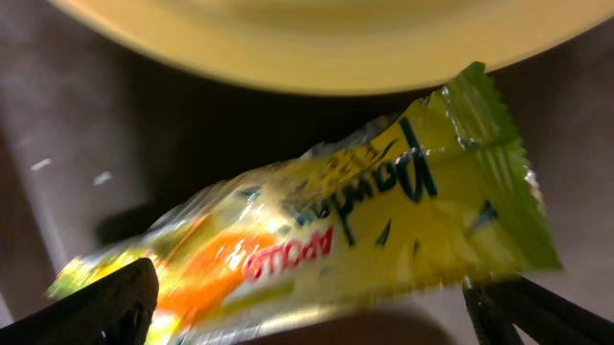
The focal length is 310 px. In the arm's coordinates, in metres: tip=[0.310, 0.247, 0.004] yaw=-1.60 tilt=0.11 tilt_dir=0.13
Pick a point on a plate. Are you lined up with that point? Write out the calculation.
Plate: at (314, 47)
Going straight down, the gripper lands at: (303, 285)
Offset right in the picture ≈ 0.002 m
Offset up in the picture ≈ 0.067 m
Picture right, in the arm's axes = (cos(yaw), sin(yaw)) = (cos(-1.60), sin(-1.60)) = (-0.029, -1.000)
Picture up, in the arm's axes = (-sin(yaw), cos(yaw)) = (1.000, -0.029)
Move = offset right × picture right + offset up × picture up = 0.002 × (-0.029, -1.000) + 0.067 × (1.000, -0.029) = (0.067, -0.004) m
Goal = tip + move = (0.310, 0.247) + (0.067, -0.004) = (0.377, 0.243) m
Length of the move = √(0.067² + (-0.004)²) = 0.067 m
Lined up (within 0.02 m)? 0.067 ≥ 0.02, so no
